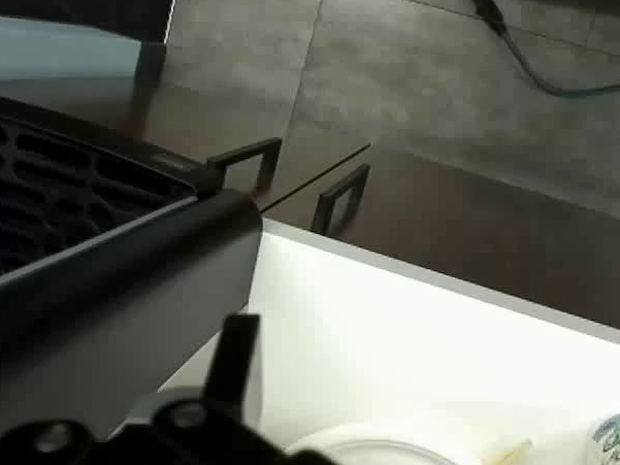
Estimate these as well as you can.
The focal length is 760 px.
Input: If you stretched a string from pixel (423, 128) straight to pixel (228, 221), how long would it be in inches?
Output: Going straight from pixel (423, 128) to pixel (228, 221) covers 34.9 inches.
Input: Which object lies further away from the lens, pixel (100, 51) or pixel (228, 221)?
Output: As for pixel (100, 51) and pixel (228, 221), the farther away is pixel (100, 51).
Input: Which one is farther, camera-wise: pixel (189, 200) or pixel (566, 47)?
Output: Out of pixel (189, 200) and pixel (566, 47), the one further from the camera is pixel (566, 47).
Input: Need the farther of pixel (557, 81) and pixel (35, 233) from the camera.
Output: Given pixel (557, 81) and pixel (35, 233), the farther one from the lens is pixel (557, 81).
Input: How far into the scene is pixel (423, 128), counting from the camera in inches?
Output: Relative to the camera, pixel (423, 128) sits at a depth of 53.0 inches.
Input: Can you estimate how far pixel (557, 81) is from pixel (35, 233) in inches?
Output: The vector from pixel (35, 233) to pixel (557, 81) has a length of 38.1 inches.
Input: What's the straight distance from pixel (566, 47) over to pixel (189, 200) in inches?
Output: The actual distance between pixel (566, 47) and pixel (189, 200) is close to 36.9 inches.
